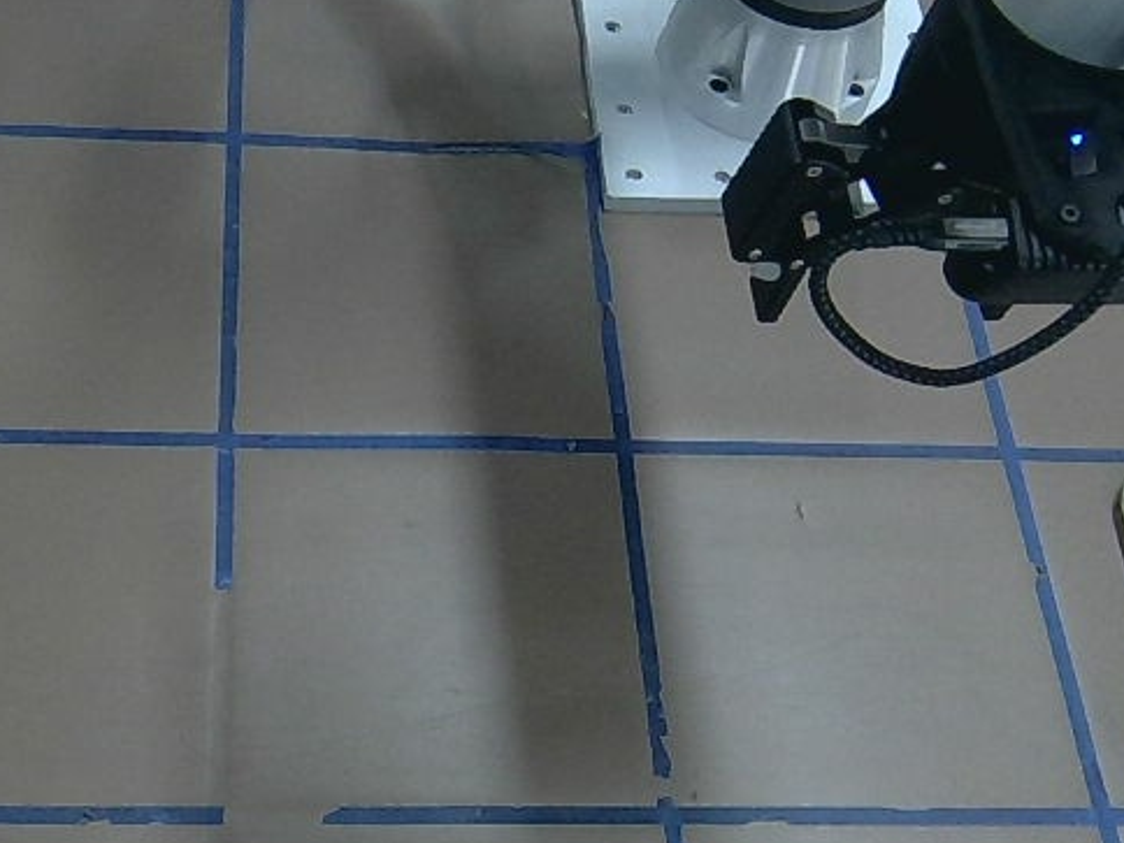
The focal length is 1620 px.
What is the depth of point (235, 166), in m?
1.083
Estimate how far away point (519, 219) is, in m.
1.066
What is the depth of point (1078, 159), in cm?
47.6
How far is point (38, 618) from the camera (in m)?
0.906
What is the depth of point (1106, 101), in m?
0.470
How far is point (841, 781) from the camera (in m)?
0.879
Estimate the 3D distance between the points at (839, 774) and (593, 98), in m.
0.503
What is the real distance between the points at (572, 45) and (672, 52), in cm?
7.5
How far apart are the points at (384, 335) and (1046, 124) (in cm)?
57.0
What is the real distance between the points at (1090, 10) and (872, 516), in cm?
53.4
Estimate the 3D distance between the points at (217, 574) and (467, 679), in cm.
15.5
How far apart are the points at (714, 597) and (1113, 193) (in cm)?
48.8
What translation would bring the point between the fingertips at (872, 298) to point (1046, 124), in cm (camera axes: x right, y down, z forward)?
-0.1, -2.4, -16.2
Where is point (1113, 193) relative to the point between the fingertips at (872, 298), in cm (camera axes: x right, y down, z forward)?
1.2, 0.0, -17.6
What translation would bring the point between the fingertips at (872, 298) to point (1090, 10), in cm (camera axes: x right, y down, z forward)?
0.0, -4.8, -18.8
